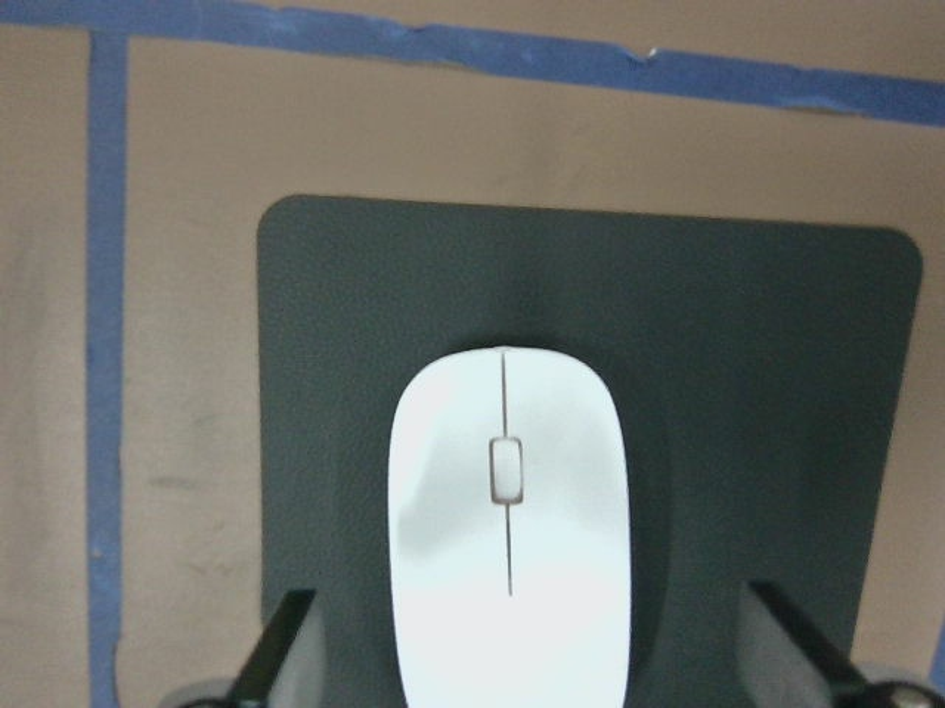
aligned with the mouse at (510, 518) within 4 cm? yep
